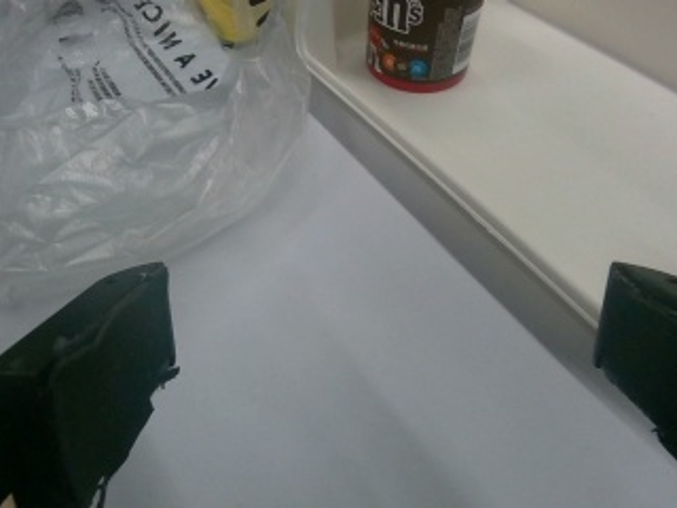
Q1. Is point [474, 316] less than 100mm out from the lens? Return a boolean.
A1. false

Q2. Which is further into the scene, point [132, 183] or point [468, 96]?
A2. point [468, 96]

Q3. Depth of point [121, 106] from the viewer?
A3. 226mm

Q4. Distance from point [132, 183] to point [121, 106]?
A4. 58mm

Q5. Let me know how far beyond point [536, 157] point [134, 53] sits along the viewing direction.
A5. 55mm

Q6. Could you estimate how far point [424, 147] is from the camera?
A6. 247mm

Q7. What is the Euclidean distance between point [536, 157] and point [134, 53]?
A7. 256mm

